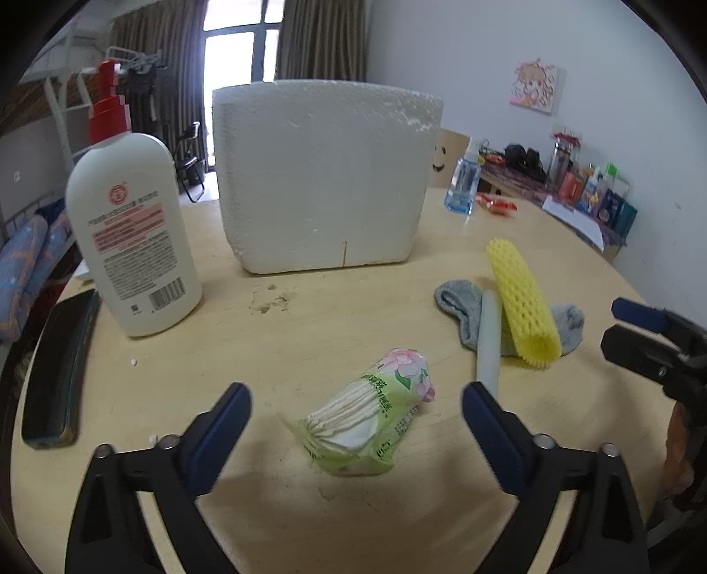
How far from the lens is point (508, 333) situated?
0.646 feet

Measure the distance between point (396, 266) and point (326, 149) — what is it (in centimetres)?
13.4

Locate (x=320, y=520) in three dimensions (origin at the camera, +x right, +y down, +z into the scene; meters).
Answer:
(-0.017, 0.104, 0.102)

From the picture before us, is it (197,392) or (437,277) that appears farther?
(437,277)

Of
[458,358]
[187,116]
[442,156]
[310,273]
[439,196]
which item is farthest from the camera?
[187,116]

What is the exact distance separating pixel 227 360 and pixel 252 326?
0.034 metres

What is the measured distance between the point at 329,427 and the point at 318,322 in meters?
0.103

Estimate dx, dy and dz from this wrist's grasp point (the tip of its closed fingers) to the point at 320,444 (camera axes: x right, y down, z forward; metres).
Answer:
(-0.015, 0.022, -0.028)

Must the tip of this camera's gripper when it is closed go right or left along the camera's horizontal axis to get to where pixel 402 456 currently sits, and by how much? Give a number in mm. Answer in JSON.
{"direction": "right", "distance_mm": 26}

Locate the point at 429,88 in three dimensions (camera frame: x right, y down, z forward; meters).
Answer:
(0.586, -1.734, 1.582)

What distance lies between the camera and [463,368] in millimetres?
180

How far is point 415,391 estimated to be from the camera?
126mm

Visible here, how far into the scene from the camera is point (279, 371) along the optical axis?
0.539 ft

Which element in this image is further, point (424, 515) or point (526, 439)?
point (424, 515)

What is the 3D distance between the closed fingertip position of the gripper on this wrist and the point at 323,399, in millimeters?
36

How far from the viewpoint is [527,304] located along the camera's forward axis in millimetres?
169

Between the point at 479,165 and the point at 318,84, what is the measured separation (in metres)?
0.317

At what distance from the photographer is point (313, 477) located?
0.118m

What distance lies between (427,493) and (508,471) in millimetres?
71

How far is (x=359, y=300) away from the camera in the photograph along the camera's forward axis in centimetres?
22.2

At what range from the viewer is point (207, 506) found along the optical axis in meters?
0.095

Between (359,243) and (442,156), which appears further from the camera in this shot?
(442,156)

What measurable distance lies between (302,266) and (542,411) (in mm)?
229

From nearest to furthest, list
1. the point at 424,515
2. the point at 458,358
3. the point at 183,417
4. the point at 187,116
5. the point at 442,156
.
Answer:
1. the point at 424,515
2. the point at 183,417
3. the point at 458,358
4. the point at 442,156
5. the point at 187,116

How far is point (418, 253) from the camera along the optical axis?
0.937ft

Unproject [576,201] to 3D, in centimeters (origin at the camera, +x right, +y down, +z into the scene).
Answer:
(91.4, -44.0, 78.1)

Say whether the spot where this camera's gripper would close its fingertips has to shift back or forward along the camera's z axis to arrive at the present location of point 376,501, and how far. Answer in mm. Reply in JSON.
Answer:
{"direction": "back", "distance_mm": 19}
